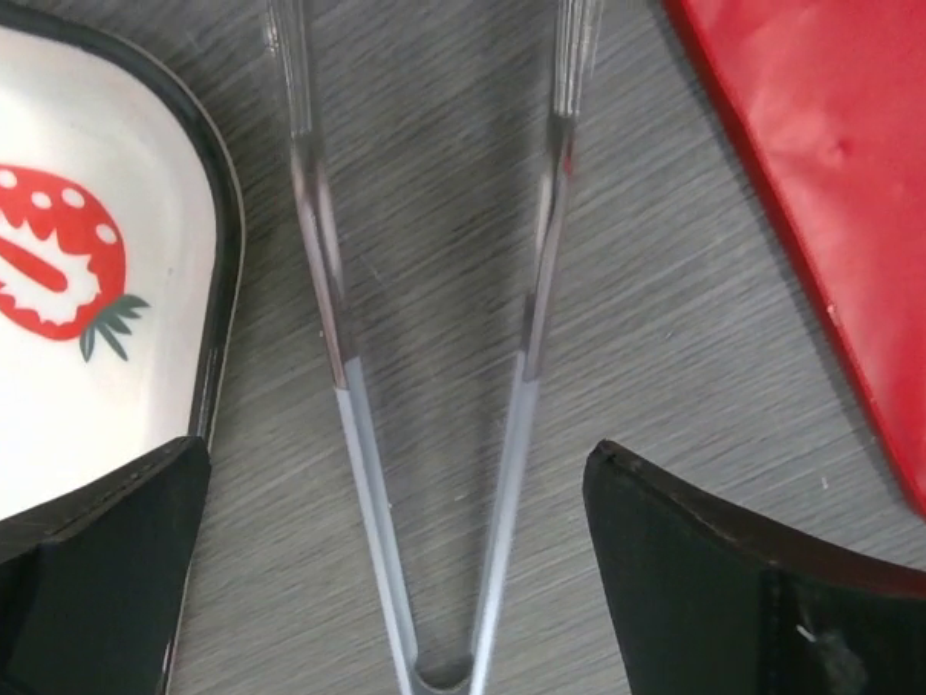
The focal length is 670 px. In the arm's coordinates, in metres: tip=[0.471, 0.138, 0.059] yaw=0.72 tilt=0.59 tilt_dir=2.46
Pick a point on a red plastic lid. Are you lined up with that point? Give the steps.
Red plastic lid: at (886, 100)
Spot straight below the gripper: (410, 394)
Error right in the picture ≈ 0.112 m
Error up in the picture ≈ 0.077 m
Picture right, in the arm's axes = (cos(yaw), sin(yaw)) = (cos(0.72), sin(0.72)) = (0.752, 0.659)
Picture up, in the arm's axes = (-sin(yaw), cos(yaw)) = (-0.659, 0.752)
Move = error right × picture right + error up × picture up = 0.112 × (0.752, 0.659) + 0.077 × (-0.659, 0.752) = (0.033, 0.132) m
Goal = tip + move = (0.471, 0.138) + (0.033, 0.132) = (0.504, 0.270) m
Length of the move = √(0.033² + 0.132²) = 0.136 m
Lined up (within 0.02 m)? 0.136 ≥ 0.02, so no
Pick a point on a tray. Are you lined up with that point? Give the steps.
Tray: at (3, 215)
Spot straight below the gripper: (410, 394)
Error right in the picture ≈ -0.110 m
Error up in the picture ≈ 0.052 m
Picture right, in the arm's axes = (cos(yaw), sin(yaw)) = (cos(0.72), sin(0.72)) = (0.752, 0.659)
Picture up, in the arm's axes = (-sin(yaw), cos(yaw)) = (-0.659, 0.752)
Move = error right × picture right + error up × picture up = -0.110 × (0.752, 0.659) + 0.052 × (-0.659, 0.752) = (-0.117, -0.033) m
Goal = tip + move = (0.471, 0.138) + (-0.117, -0.033) = (0.354, 0.105) m
Length of the move = √((-0.117)² + (-0.033)²) = 0.122 m
Lined up (within 0.02 m)? 0.122 ≥ 0.02, so no
